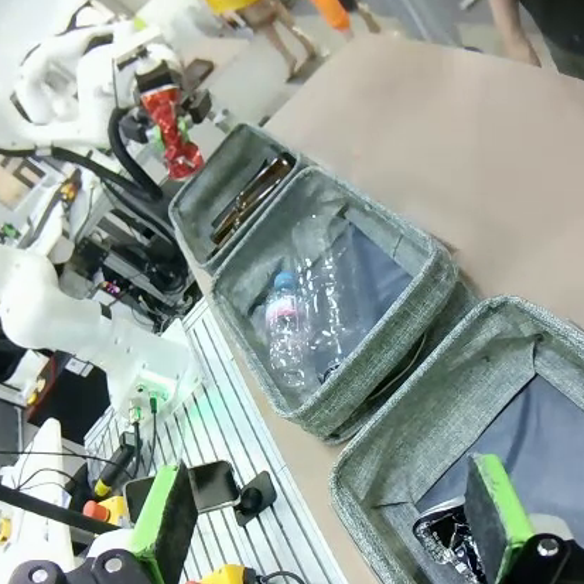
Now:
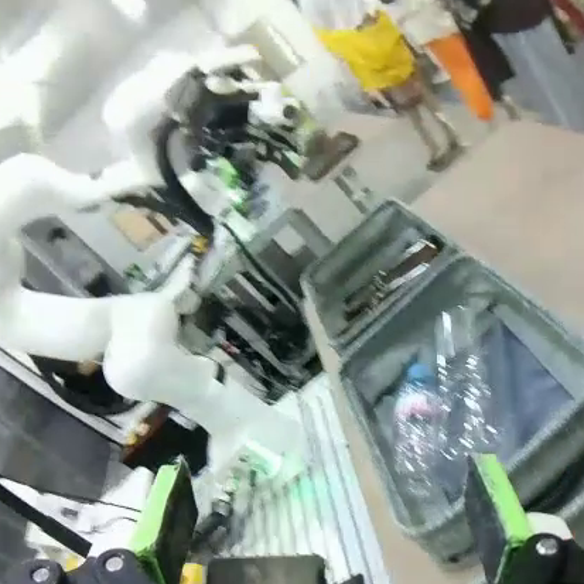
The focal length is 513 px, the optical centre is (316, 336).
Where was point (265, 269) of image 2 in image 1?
[135, 204]
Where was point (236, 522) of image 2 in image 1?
[145, 448]
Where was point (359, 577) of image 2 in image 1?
[265, 474]
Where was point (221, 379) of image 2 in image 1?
[109, 317]
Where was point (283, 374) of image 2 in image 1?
[167, 304]
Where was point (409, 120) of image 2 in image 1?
[266, 38]
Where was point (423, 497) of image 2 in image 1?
[300, 387]
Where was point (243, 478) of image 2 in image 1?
[145, 407]
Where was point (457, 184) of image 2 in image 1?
[306, 101]
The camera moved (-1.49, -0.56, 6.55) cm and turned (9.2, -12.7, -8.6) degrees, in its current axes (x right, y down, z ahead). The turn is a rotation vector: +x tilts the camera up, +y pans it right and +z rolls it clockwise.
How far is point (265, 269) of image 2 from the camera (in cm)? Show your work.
Match in image 1: (135, 204)
Lens distortion: too large to triangulate
Estimated depth ≈ 247.6 cm
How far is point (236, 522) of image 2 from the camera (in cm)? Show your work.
Match in image 1: (145, 448)
Lens distortion: too large to triangulate
Estimated depth ≈ 93.9 cm
